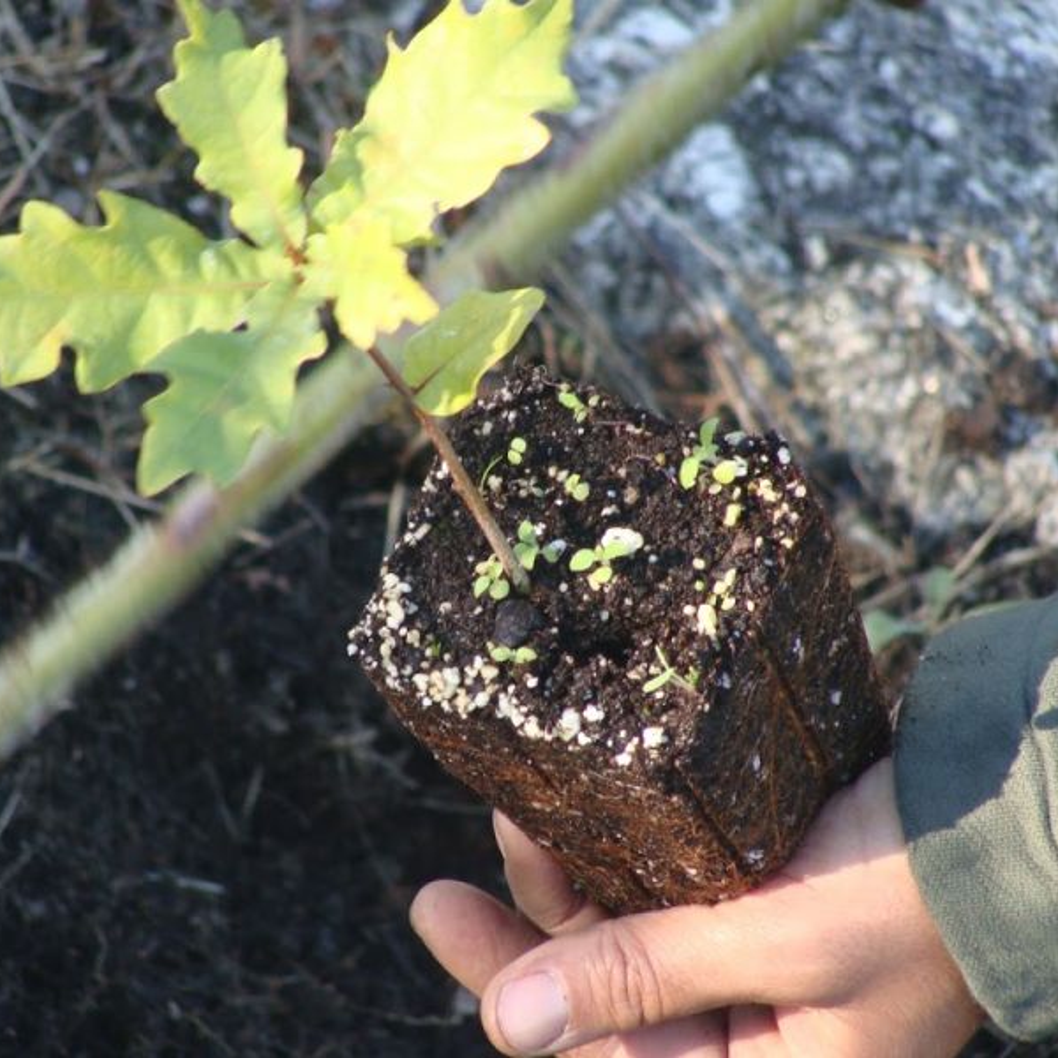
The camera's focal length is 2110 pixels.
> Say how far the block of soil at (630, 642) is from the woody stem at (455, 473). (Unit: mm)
64 millimetres
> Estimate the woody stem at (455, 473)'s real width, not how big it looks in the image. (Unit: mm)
3 millimetres
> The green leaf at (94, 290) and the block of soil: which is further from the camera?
The block of soil
